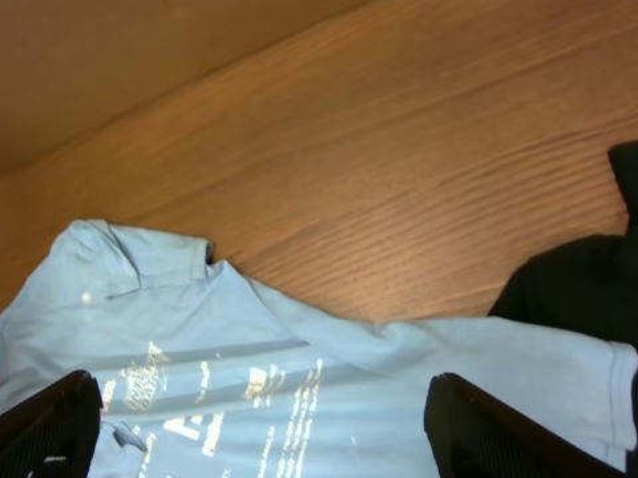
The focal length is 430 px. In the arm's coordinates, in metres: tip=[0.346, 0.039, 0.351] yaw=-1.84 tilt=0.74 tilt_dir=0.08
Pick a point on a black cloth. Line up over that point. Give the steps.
Black cloth: at (604, 287)
Spot straight below the gripper: (370, 361)
Error right in the image ≈ 0.204 m
Error up in the image ≈ 0.065 m
Image right, in the arm's axes = (cos(yaw), sin(yaw)) = (cos(-1.84), sin(-1.84)) = (-0.266, -0.964)
Image up, in the arm's axes = (-sin(yaw), cos(yaw)) = (0.964, -0.266)
Move = error right × image right + error up × image up = 0.204 × (-0.266, -0.964) + 0.065 × (0.964, -0.266) = (0.008, -0.214) m
Goal = tip + move = (0.346, 0.039) + (0.008, -0.214) = (0.354, -0.175) m
Length of the move = √(0.008² + (-0.214)²) = 0.214 m
Lined up already (within 0.02 m)? 0.214 ≥ 0.02, so no
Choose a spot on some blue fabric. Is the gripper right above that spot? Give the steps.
Blue fabric: at (258, 387)
Spot straight below the gripper: (370, 361)
Error right in the image ≈ -0.118 m
Error up in the image ≈ -0.028 m
Image right, in the arm's axes = (cos(yaw), sin(yaw)) = (cos(-1.84), sin(-1.84)) = (-0.266, -0.964)
Image up, in the arm's axes = (-sin(yaw), cos(yaw)) = (0.964, -0.266)
Move = error right × image right + error up × image up = -0.118 × (-0.266, -0.964) + (-0.028) × (0.964, -0.266) = (0.004, 0.121) m
Goal = tip + move = (0.346, 0.039) + (0.004, 0.121) = (0.350, 0.160) m
Length of the move = √(0.004² + 0.121²) = 0.121 m
Lined up (within 0.02 m)? 0.121 ≥ 0.02, so no
